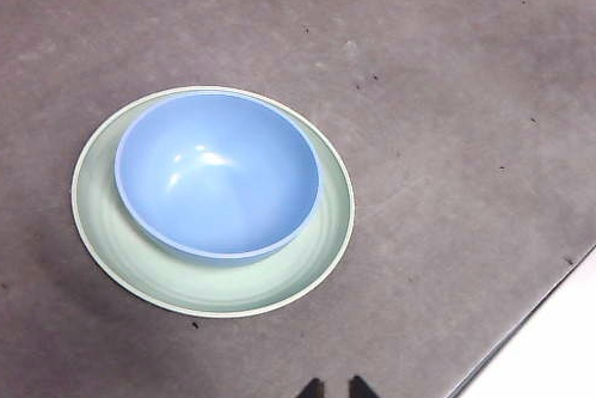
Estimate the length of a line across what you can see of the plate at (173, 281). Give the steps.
True size: about 20.3 cm
Opposite edges: (72, 201), (352, 201)
Size in the image = 352 - 72 = 280 px
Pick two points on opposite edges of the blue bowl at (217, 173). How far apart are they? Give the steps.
True size: about 14.0 cm
Opposite edges: (125, 133), (309, 215)
Size in the image = sqrt((309 - 125)^2 + (215 - 133)^2) = 201 px
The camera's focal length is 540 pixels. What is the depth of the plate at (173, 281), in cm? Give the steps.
Distance from the camera = focal length * true size / size in the image = 540 * 20.3 / 280 = 39.1 cm
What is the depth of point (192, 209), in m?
0.411
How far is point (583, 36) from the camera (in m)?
0.636
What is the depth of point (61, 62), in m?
0.450
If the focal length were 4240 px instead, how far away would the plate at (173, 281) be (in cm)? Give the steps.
Distance from the camera = focal length * true size / size in the image = 4240 * 20.3 / 280 = 307.4 cm
